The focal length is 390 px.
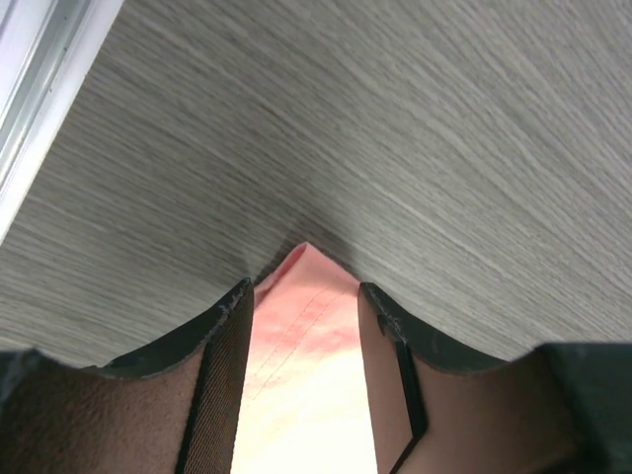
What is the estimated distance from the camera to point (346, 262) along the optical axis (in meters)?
0.16

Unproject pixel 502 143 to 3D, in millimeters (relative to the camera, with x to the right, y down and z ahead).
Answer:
(73, -38, 151)

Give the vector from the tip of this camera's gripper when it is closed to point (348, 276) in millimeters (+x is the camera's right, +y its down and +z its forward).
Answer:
(16, -3, 10)

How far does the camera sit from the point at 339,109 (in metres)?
0.13

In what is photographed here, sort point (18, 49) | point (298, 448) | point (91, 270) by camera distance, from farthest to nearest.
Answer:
point (298, 448)
point (91, 270)
point (18, 49)

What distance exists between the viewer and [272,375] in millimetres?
173

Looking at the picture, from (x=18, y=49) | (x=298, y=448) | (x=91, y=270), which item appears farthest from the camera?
(x=298, y=448)

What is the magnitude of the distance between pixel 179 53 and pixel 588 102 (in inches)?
6.06

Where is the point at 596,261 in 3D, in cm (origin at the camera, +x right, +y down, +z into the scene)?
(13.7, 1.1, 18.8)

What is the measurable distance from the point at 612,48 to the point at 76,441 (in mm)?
197

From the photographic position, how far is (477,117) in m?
0.14

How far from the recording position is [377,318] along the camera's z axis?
0.10 meters

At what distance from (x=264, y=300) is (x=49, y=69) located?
10.4 cm

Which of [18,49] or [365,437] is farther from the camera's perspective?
[365,437]

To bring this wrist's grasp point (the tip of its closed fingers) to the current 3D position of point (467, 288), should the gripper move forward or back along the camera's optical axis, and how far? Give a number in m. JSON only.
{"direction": "forward", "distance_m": 0.028}

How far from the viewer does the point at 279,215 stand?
0.14 m

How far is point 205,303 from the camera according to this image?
0.15 meters

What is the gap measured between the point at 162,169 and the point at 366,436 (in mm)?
166

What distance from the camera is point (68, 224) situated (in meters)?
0.13

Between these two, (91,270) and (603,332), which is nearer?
(91,270)

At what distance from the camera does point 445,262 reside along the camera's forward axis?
0.17 m

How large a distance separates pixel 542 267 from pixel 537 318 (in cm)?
3.0

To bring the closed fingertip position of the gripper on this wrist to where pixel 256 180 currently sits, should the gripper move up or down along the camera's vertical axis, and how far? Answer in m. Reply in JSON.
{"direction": "up", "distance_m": 0.039}

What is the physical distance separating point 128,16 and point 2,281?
0.10 m

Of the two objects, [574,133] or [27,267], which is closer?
[27,267]

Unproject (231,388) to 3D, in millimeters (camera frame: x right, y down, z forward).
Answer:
(-22, 39, 102)

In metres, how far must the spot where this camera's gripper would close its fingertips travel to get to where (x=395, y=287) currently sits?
0.04
